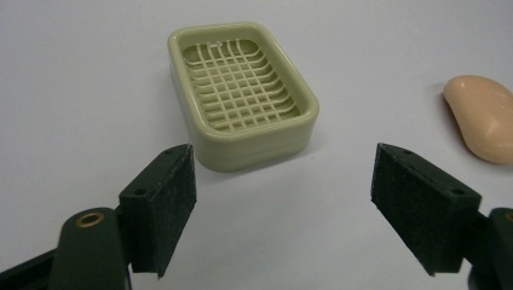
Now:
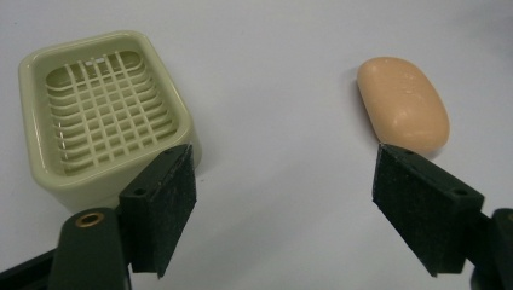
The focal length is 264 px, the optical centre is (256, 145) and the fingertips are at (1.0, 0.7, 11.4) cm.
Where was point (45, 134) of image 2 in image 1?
[195, 95]
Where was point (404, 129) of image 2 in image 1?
[498, 140]
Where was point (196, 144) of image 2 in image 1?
[313, 125]
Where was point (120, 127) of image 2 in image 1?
[247, 101]
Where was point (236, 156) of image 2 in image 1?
[340, 143]
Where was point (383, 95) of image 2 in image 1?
[476, 108]
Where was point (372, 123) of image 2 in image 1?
[461, 132]
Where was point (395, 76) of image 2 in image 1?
[486, 93]
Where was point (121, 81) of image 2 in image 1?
[242, 64]
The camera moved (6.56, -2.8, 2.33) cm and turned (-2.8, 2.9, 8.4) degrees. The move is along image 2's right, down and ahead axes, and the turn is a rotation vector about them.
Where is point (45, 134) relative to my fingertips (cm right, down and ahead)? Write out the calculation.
Match in image 1: (195, 95)
Lens distortion: small
Without the rotation = (195, 95) rotated by (2.8, -2.9, -8.4) degrees = (172, 91)
Shift in x = 172 - 45 = 127 px
Pixels from centre = 172 - 256 = -84 px
Depth = (focal length * move right - pixels from centre * move ahead) / shift = (264 * 6.56 - (-84) * 2.33) / 127 = (1731.84 - (-195.72)) / 127 = 1927.56 / 127 = 15.2 cm
Right of the camera: about -12.3 cm
Down from the camera: about -0.6 cm
Offset = (right, down, depth) - fingertips = (-12.3, -0.6, 15.2) - (1.0, 0.7, 11.4) = (-13.3, -1.3, 3.8) cm
Between the fingers? no
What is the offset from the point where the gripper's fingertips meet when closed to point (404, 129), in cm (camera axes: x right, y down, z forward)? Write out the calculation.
Match in image 1: (498, 140)
Lens distortion: small
Without the rotation = (498, 140) rotated by (2.8, -2.9, -8.4) degrees = (472, 95)
Shift in x = 472 - 404 = 68 px
Pixels from centre = 472 - 256 = 216 px
Depth = (focal length * move right - pixels from centre * move ahead) / shift = (264 * 6.56 - 216 * 2.33) / 68 = (1731.84 - 503.28) / 68 = 1228.56 / 68 = 18.1 cm
Right of the camera = (x - centre x) * depth / focal length = (404 - 256) * 18.1 / 264 = 10.1 cm
Down from the camera = (y - centre y) * depth / focal length = (129 - 145) * 18.1 / 264 = -1.1 cm
Offset = (right, down, depth) - fingertips = (10.1, -1.1, 18.1) - (1.0, 0.7, 11.4) = (9.1, -1.8, 6.7) cm
Between the fingers? no
